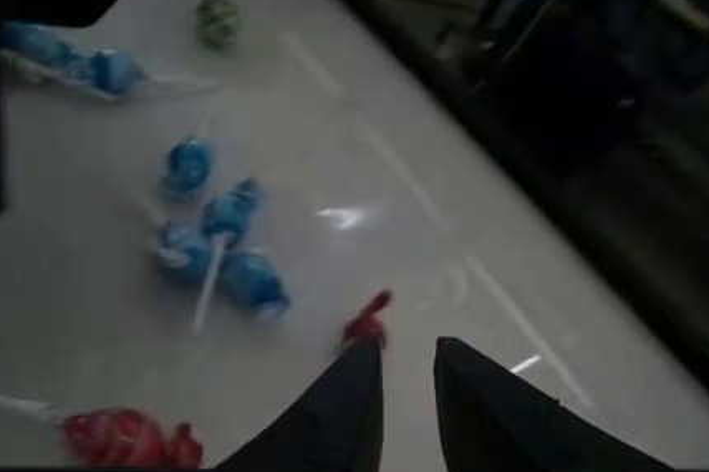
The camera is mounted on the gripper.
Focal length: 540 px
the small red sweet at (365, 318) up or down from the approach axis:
down
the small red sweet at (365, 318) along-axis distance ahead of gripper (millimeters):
109
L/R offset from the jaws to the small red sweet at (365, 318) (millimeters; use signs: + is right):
-9
